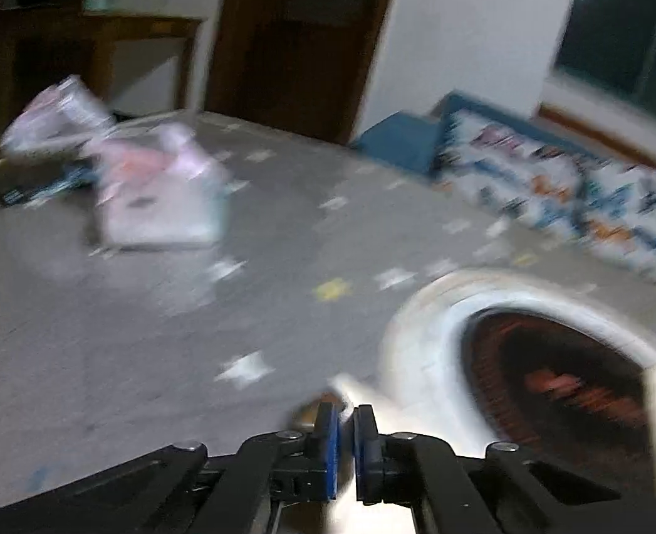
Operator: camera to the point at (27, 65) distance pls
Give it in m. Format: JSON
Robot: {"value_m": 2.2}
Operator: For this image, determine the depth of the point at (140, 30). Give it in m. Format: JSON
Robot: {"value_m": 1.7}
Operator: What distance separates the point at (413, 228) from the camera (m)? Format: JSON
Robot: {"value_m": 0.5}
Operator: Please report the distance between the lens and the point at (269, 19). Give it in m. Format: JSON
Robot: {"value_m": 2.3}
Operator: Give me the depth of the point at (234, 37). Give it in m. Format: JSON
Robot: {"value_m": 2.2}
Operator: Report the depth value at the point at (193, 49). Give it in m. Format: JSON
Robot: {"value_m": 2.2}
